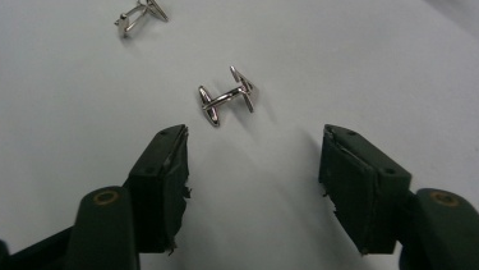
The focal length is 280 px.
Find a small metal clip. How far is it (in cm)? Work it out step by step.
Location: (151, 8)
Edges: (119, 28), (154, 1)
Size in the image = √((154 - 119)² + (28 - 1)²) = 44 px
Real size ≈ 2.2 cm
Depth = focal length · real size / size in the image = 280 · 2.2 / 44 = 14.0 cm
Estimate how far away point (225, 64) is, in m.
0.131
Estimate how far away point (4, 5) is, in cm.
15.5
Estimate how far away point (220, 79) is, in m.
0.129
